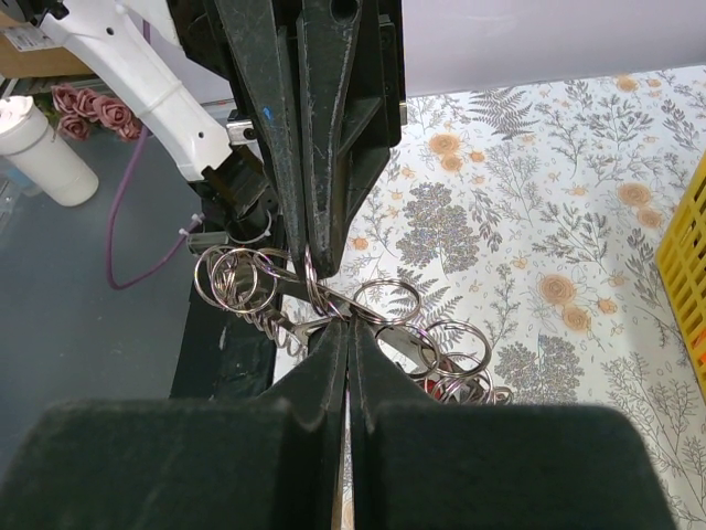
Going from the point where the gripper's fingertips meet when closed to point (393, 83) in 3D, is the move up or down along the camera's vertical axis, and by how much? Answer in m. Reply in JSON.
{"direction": "up", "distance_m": 0.093}

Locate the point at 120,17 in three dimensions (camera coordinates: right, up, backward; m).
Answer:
(-0.219, 0.238, -0.403)

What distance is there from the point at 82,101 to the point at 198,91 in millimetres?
194

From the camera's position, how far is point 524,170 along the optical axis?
2.001ft

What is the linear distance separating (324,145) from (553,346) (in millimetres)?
431

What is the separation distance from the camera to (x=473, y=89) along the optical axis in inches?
28.22

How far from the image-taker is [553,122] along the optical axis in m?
0.65

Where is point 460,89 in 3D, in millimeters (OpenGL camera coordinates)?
(191, 321, -771)

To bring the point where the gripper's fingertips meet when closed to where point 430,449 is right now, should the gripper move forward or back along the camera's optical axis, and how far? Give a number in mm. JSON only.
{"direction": "back", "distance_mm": 116}

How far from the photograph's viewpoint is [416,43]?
2.332 feet

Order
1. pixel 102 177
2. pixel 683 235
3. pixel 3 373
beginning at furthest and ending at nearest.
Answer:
pixel 102 177 > pixel 3 373 > pixel 683 235

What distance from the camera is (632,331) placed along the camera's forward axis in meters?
0.47

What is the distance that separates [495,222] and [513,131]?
175mm

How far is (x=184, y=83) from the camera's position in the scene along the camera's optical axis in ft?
2.55

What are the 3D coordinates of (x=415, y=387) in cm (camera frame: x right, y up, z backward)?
(1.2, -2.3, -8.7)

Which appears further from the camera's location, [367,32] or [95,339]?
[95,339]

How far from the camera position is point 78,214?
2.328 feet

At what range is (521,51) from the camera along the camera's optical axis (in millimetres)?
715

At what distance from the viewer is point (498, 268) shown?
1.754ft

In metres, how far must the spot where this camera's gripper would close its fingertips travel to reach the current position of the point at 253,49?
0.09

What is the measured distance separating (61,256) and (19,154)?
0.515 ft

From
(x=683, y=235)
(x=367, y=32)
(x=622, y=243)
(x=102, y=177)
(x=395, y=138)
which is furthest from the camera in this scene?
(x=102, y=177)

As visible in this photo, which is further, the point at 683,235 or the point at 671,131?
the point at 671,131

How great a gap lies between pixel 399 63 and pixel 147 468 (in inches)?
6.65

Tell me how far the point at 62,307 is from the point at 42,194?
0.26m

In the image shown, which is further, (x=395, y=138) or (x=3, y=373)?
(x=3, y=373)

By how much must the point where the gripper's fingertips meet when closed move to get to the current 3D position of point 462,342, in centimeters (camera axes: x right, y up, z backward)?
(12.6, -6.4, -34.3)
